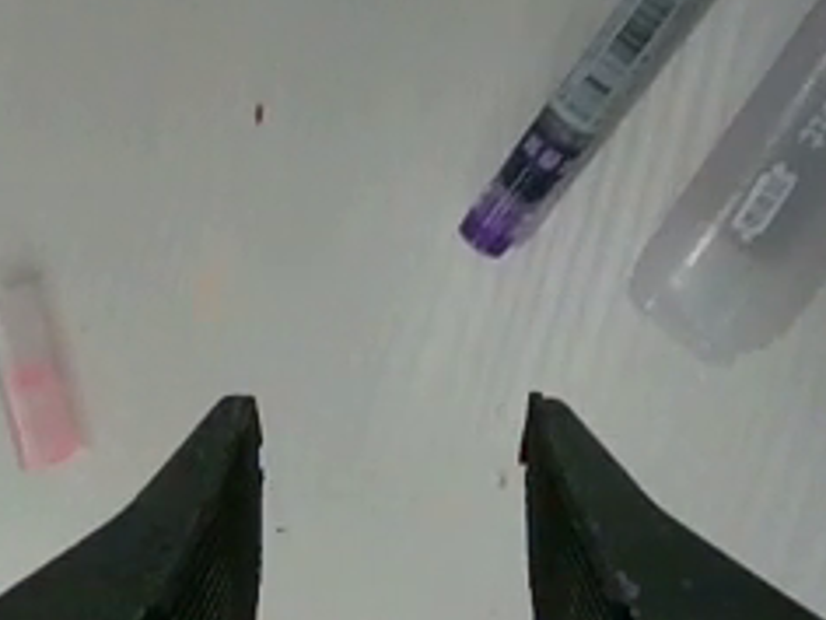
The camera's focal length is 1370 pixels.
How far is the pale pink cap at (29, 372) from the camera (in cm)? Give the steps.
Physical span: about 4.0 cm
Edges: (6, 284), (54, 463)
Span in the image = sqrt((54 - 6)^2 + (463 - 284)^2) = 185 px
Distance from the camera = focal length * physical span / span in the image = 1370 * 4.0 / 185 = 29.6 cm
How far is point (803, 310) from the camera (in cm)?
21.9
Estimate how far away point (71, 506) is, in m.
0.301
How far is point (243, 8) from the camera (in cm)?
25.8
